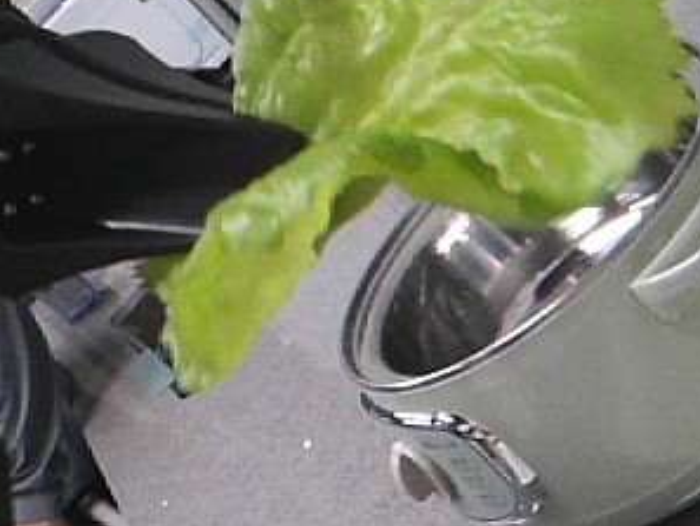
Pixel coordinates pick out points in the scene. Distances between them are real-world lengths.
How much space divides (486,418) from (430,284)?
6.10 inches

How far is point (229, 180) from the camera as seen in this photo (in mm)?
248

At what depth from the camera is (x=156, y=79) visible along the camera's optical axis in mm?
262

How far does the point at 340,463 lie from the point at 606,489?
34.1 centimetres

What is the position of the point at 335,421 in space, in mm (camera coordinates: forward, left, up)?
(894, 10, -121)

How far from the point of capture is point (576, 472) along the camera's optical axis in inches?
20.41

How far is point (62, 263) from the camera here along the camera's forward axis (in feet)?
0.867

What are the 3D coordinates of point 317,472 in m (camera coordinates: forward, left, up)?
(0.855, 0.024, -0.153)

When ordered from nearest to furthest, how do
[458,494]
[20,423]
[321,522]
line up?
[458,494]
[321,522]
[20,423]

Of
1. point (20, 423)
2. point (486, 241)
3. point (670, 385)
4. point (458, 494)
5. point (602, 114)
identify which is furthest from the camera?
point (20, 423)

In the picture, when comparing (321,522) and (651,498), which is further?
(321,522)

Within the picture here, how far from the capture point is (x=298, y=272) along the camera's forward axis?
0.731 feet

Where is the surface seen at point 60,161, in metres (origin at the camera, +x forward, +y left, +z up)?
(0.255, 0.063, 0.022)

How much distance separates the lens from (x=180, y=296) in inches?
8.96

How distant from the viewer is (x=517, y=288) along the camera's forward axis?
657mm

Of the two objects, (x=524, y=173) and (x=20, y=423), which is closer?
(x=524, y=173)

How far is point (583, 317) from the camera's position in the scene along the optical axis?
47.9 centimetres

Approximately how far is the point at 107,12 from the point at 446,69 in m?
1.504

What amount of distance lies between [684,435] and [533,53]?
0.329 meters

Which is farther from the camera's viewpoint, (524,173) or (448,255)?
(448,255)

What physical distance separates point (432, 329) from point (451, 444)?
0.393 ft

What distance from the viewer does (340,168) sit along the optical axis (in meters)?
0.216

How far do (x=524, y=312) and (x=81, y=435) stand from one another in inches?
31.11
